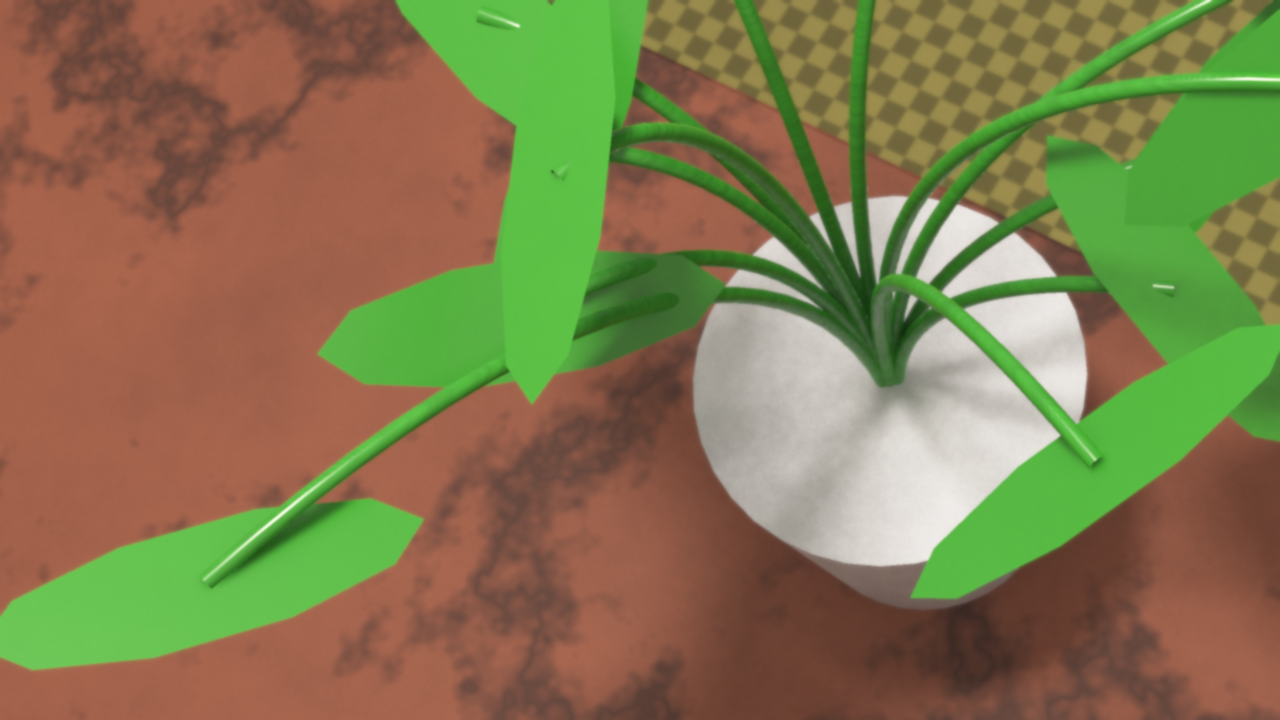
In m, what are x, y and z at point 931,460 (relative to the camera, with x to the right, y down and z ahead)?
(0.076, 0.026, 0.758)

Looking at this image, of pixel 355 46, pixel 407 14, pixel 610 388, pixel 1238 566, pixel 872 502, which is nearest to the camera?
pixel 407 14

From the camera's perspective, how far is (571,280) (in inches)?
21.91

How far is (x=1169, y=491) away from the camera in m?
0.84

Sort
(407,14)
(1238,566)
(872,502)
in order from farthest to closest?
(1238,566) → (872,502) → (407,14)

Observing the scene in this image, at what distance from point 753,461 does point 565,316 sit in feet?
0.72

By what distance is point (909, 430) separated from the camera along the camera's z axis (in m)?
0.76

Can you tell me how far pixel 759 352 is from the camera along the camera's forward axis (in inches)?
30.67

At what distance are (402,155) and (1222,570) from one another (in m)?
0.29

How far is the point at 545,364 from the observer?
554 millimetres

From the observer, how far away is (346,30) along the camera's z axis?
3.125 feet

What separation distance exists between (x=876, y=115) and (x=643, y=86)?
100.9cm

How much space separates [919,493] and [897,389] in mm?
30

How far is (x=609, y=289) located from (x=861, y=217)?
81mm

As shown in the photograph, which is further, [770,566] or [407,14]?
[770,566]

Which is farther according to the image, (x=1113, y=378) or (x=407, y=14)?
(x=1113, y=378)

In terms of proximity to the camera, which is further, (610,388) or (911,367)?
(610,388)

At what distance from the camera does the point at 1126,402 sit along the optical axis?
581 millimetres

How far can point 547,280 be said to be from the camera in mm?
561

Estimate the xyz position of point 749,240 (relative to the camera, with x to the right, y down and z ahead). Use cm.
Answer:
(3.4, -3.7, 89.6)

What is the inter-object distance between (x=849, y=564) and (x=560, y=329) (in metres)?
0.22

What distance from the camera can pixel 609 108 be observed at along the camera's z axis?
0.56m

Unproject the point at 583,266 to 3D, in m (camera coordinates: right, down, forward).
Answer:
(-0.011, -0.018, 0.556)
